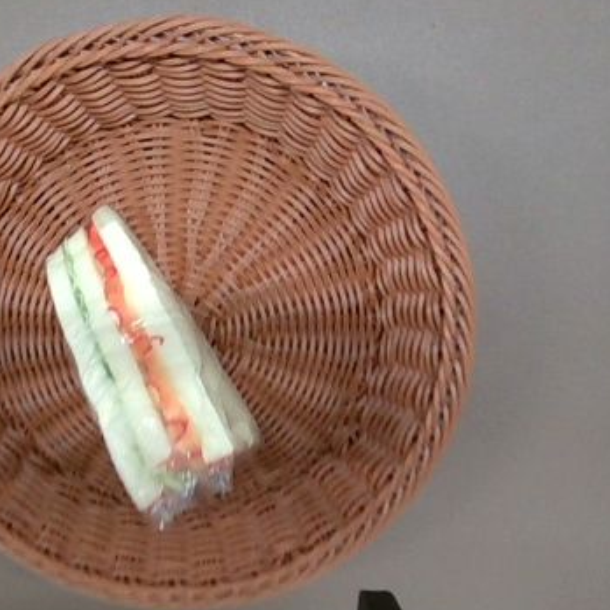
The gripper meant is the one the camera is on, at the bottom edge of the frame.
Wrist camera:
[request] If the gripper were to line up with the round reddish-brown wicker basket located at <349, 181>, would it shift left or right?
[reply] Right.
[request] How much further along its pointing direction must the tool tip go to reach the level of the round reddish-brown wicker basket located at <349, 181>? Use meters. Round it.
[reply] 0.20 meters.
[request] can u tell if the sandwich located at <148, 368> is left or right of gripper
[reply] Left.
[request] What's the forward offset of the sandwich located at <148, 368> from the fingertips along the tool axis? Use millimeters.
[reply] 133 millimeters.
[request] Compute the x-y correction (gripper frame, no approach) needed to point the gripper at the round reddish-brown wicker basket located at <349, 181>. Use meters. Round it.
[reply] 0.08 meters to the right, 0.12 meters up.
